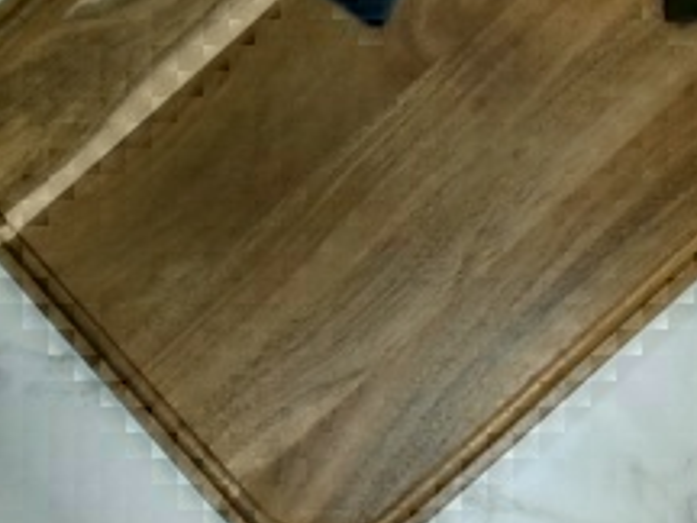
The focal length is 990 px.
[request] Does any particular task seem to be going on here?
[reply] No clear task visible
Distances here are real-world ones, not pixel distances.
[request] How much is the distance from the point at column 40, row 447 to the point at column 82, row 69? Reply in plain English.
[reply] Roughly 17.8 cm in a straight line.
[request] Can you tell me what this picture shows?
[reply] A brown wooden board with a groove along its edges lies on a pale surface, with bits of dark objects just visible at the top.
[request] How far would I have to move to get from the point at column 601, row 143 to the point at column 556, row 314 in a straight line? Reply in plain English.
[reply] Close to 8.0 cm.
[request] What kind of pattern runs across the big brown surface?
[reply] Streaky wood grain
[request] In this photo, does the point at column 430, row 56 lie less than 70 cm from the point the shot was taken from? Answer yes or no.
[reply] Yes
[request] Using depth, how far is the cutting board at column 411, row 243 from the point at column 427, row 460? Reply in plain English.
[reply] About 9.7 cm.
